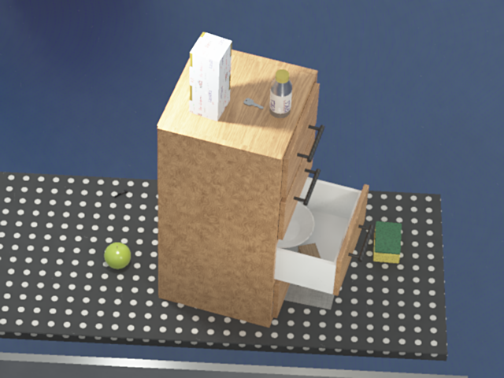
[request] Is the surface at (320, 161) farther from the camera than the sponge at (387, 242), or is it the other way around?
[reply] The surface at (320, 161).
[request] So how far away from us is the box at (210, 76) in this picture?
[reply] About 3.80 m.
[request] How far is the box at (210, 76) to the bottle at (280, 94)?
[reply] About 0.16 m.
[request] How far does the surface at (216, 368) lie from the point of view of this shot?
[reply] About 3.92 m.
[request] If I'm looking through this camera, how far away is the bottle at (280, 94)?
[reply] About 3.85 m.
